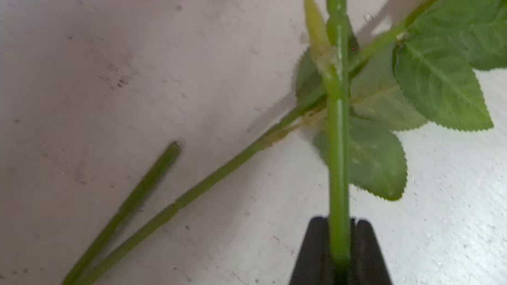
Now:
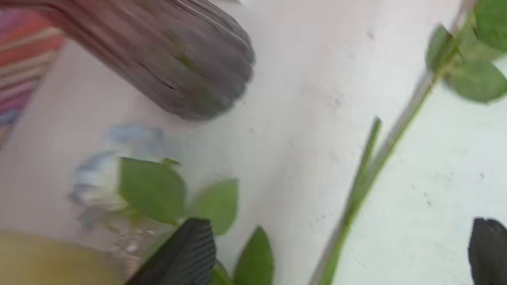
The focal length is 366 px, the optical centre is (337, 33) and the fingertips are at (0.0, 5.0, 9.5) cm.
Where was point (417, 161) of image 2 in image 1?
[214, 239]
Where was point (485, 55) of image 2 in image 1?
[390, 112]
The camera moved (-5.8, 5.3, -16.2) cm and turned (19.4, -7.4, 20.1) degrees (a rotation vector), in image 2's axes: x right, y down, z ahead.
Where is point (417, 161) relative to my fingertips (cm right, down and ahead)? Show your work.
In image 1: (214, 239)
Lens distortion: small
With the camera's turn undone = (214, 239) rotated by (-19.4, 7.4, -20.1) degrees = (359, 474)
Disparity in y = 474 - 161 = 313 px
Pixels from centre = 474 - 33 = 441 px
Depth = (focal length × move down - pixels from centre × move ahead) / disparity = (366 × 5.3 - 441 × (-16.2)) / 313 = (1939.8 - (-7144.2)) / 313 = 9084 / 313 = 29.0 cm
Right of the camera ≈ 6.3 cm
Down from the camera ≈ 9.5 cm
From the fingertips = (right, down, depth) - fingertips = (6.3, 9.5, 29.0) - (0.0, 5.0, 9.5) = (6.3, 4.5, 19.5) cm
Between the fingers? no
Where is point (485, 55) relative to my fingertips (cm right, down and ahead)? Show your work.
In image 1: (390, 112)
Lens distortion: small
With the camera's turn undone = (390, 112) rotated by (-19.4, 7.4, -20.1) degrees = (502, 223)
Disparity in y = 223 - 55 = 168 px
Pixels from centre = 223 - 33 = 190 px
Depth = (focal length × move down - pixels from centre × move ahead) / disparity = (366 × 5.3 - 190 × (-16.2)) / 168 = (1939.8 - (-3078)) / 168 = 5017.8 / 168 = 29.9 cm
Right of the camera ≈ 12.1 cm
Down from the camera ≈ 1.6 cm
From the fingertips = (right, down, depth) - fingertips = (12.1, 1.6, 29.9) - (0.0, 5.0, 9.5) = (12.1, -3.4, 20.4) cm
Between the fingers? no
